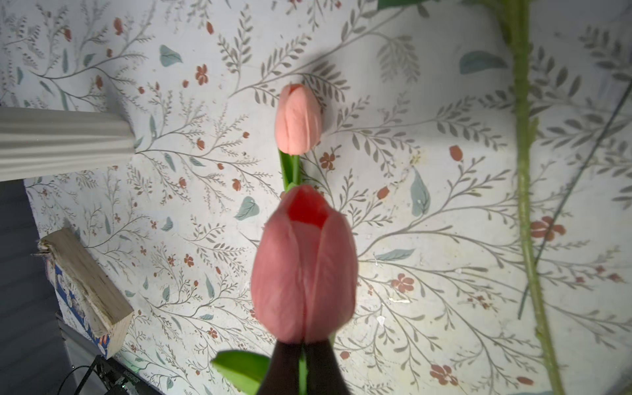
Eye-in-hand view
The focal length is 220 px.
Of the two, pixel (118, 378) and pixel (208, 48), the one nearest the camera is pixel (208, 48).
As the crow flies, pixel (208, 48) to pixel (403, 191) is 20.0 centimeters.
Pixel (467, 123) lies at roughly 13.3 centimeters from the camera.
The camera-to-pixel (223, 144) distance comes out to 21.4 centimeters.
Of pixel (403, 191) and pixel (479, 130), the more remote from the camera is pixel (403, 191).
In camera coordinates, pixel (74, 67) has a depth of 28.6 centimeters.
